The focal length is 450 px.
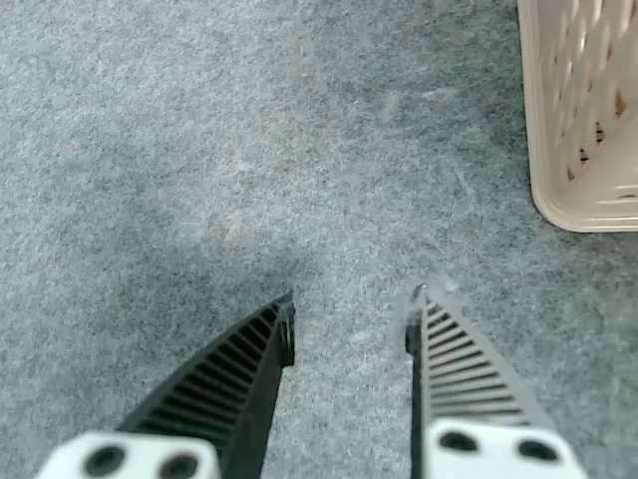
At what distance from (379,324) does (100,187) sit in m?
0.167

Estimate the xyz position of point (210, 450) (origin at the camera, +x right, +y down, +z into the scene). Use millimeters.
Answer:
(-18, 35, 75)

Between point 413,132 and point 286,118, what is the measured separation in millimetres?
65

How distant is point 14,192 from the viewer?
25.9 cm

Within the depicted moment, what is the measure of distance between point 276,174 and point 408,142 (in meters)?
0.066

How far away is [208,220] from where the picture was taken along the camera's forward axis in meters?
0.226

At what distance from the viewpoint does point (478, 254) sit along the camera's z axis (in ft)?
0.631

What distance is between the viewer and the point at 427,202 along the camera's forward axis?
203 millimetres

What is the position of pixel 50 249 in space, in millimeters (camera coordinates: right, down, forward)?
(-144, 6, 243)

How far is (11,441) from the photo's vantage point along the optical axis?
0.717ft

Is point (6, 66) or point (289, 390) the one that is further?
point (6, 66)

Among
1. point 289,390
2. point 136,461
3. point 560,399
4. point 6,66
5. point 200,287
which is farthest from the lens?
point 6,66

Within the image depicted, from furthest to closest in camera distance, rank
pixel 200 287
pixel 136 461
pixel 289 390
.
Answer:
pixel 200 287, pixel 289 390, pixel 136 461

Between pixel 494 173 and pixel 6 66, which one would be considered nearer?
pixel 494 173

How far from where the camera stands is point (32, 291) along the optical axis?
0.782ft

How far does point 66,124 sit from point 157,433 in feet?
0.786

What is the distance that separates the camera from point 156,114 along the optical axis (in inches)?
9.87

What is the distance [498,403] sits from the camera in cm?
8.5

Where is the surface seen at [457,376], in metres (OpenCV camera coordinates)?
(0.029, 0.029, 0.095)

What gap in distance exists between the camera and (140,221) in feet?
0.770

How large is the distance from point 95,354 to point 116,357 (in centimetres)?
1.2

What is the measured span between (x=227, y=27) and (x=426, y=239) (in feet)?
0.541

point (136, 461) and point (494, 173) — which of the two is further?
point (494, 173)
